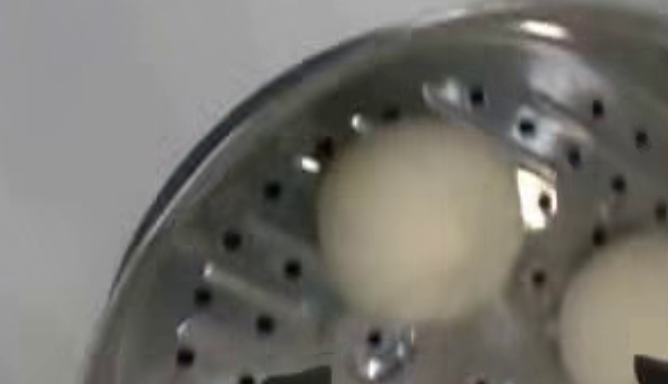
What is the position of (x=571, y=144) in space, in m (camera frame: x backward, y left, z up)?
(-0.300, -0.099, 0.020)

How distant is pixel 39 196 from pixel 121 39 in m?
0.091

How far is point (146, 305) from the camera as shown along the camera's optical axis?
0.900 feet

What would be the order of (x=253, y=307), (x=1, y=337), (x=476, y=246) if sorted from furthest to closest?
(x=1, y=337), (x=253, y=307), (x=476, y=246)

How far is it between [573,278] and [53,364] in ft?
0.915

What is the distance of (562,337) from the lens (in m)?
0.298

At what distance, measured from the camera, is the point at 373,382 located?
29.6 centimetres

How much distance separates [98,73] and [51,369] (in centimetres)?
15.8

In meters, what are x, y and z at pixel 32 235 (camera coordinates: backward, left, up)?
(-0.413, 0.152, -0.022)

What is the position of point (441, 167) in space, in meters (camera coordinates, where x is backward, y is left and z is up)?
(-0.251, -0.037, 0.008)

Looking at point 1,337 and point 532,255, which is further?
point 1,337

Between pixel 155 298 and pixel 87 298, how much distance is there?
16.1 cm

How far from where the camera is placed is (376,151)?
0.853 ft

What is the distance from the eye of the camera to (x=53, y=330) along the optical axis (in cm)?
42.0

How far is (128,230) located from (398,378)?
19.0cm

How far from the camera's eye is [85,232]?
0.417 m

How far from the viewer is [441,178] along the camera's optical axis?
24.9 centimetres

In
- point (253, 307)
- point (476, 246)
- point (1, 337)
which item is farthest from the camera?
point (1, 337)

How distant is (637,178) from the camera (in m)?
0.306

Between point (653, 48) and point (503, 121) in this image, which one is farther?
point (503, 121)

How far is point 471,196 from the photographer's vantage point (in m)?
0.250

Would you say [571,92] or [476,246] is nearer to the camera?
[476,246]

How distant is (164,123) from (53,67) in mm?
60
